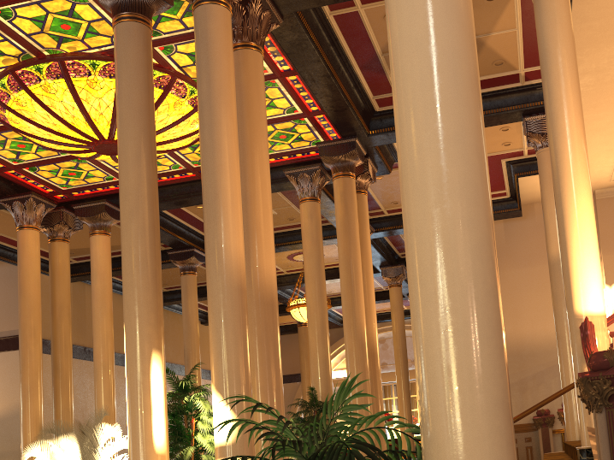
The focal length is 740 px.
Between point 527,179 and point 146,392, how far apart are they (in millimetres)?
10740

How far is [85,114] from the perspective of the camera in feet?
34.1

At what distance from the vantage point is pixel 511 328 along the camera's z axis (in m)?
16.2

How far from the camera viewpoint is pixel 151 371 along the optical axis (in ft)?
22.3

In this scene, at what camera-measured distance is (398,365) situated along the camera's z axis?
19.2 m

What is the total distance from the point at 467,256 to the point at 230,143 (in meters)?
4.75

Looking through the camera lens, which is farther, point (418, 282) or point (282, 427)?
point (282, 427)

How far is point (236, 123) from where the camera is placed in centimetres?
734

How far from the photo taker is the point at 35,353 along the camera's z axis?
42.3 ft

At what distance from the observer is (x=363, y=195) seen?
12.7m

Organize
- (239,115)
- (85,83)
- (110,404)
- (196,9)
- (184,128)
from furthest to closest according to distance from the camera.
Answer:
(110,404)
(184,128)
(85,83)
(239,115)
(196,9)

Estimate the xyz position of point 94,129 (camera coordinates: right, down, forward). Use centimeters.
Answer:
(-279, -127, 1063)

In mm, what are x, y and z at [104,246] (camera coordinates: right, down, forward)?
(-3570, 345, 13969)

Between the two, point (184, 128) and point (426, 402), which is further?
point (184, 128)

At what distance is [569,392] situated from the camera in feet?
33.7

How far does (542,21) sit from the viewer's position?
739cm

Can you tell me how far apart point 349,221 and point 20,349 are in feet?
19.3

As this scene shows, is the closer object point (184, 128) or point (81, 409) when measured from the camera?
point (184, 128)

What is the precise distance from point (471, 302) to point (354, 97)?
8668mm

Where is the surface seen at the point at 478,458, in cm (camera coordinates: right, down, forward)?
(60, 79, 246)

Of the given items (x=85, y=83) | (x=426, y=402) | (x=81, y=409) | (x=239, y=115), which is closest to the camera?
(x=426, y=402)

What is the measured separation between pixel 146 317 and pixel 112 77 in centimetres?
420

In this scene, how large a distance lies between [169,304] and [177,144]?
38.5ft
